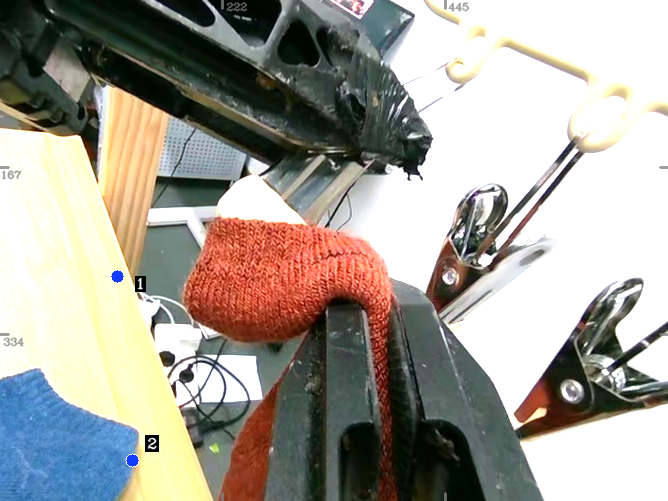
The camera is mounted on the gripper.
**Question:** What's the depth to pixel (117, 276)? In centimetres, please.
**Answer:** roughly 33.1 cm

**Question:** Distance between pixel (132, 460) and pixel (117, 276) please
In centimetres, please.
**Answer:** roughly 15.5 cm

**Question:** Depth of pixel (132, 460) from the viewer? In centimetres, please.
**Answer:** roughly 22.6 cm

